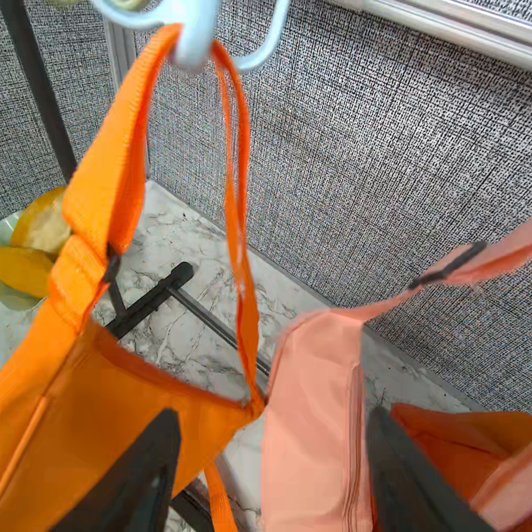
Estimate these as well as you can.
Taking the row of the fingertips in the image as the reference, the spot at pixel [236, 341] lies above it.
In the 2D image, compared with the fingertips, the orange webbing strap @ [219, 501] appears lower.
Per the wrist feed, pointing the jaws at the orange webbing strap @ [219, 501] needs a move down.
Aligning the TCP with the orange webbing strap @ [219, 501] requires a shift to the left.
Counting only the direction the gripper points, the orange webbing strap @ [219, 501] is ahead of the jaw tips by 14.4 cm.
